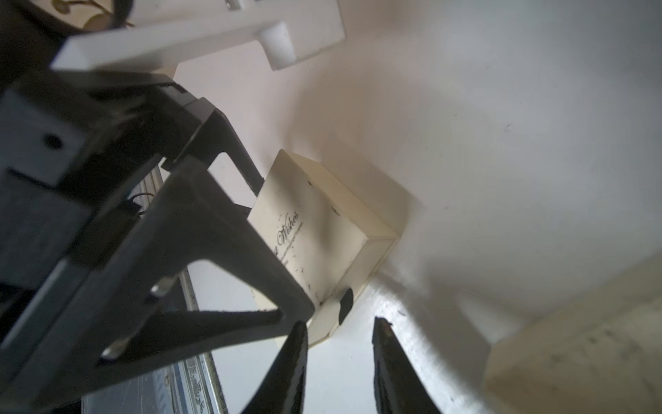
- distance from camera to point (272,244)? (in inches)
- Depth: 5.4 inches.
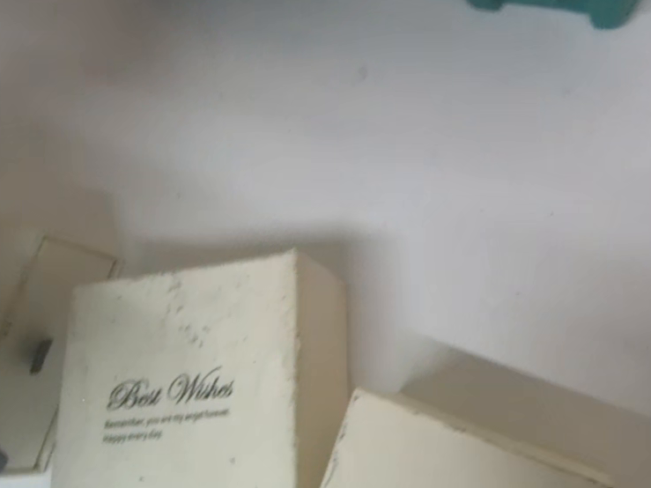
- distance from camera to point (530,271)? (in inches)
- Depth: 7.6 inches.
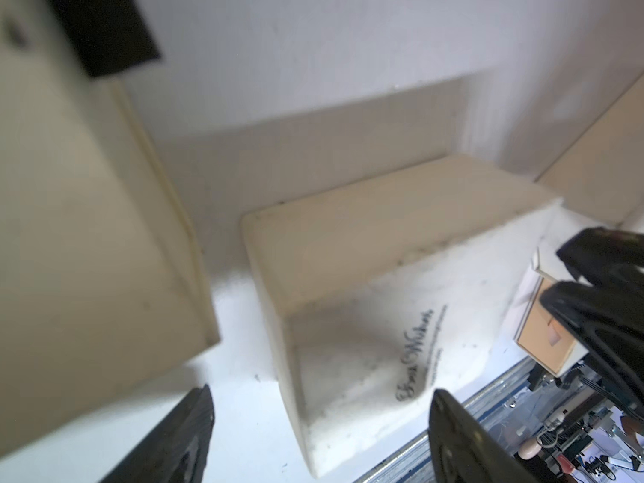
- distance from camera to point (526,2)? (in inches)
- Depth: 3.2 inches.
